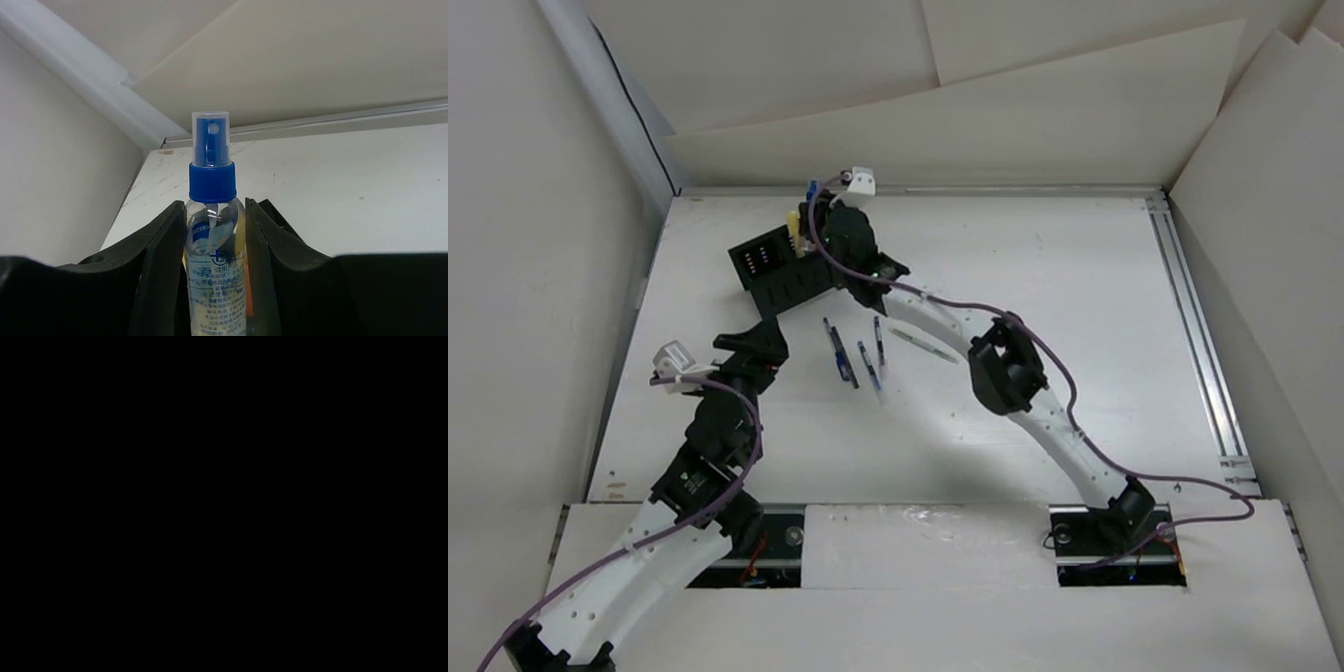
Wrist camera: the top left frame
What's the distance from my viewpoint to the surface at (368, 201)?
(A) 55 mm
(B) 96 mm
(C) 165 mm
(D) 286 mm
(D) 286 mm
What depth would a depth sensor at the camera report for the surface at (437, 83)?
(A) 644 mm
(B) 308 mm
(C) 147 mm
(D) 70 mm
(B) 308 mm
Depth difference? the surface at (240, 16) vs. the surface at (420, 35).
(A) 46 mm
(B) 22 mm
(A) 46 mm
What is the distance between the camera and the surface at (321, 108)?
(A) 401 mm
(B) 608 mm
(A) 401 mm
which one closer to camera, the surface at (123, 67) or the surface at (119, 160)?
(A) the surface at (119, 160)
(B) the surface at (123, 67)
(B) the surface at (123, 67)
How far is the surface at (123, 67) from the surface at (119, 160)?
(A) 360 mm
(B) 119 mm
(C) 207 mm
(C) 207 mm
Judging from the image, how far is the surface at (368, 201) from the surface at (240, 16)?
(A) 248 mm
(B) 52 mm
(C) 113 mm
(A) 248 mm
